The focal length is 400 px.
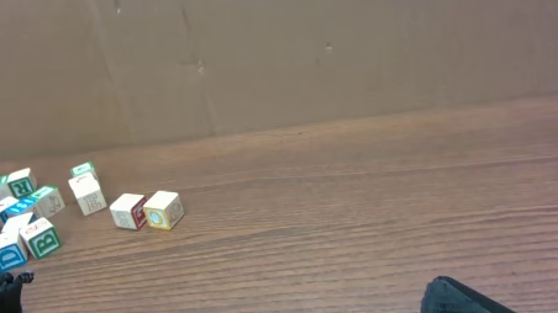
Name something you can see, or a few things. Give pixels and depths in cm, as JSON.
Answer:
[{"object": "cardboard wall", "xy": [248, 28], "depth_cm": 56.6}]

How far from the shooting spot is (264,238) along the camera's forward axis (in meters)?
0.40

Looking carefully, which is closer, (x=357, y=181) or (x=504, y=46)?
(x=357, y=181)

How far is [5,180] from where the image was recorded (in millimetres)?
538

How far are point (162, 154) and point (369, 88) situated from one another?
1.079 ft

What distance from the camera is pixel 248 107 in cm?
62.4

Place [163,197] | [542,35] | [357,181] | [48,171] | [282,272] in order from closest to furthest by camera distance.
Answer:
[282,272] < [163,197] < [357,181] < [542,35] < [48,171]

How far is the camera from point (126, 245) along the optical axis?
0.42m

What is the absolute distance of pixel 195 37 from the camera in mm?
574

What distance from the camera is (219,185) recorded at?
0.51 metres

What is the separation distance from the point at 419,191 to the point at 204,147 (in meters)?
0.32

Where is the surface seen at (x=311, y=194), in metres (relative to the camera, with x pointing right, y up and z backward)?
(0.035, -0.042, -0.458)

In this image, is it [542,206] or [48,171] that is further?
[48,171]

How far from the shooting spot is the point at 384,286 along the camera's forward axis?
12.92 inches

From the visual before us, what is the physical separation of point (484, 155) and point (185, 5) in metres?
0.43

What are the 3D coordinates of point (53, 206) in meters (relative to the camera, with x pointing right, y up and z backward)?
(-0.295, -0.066, -0.493)

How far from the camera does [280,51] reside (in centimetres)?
57.9

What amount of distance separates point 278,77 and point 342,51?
0.10 m
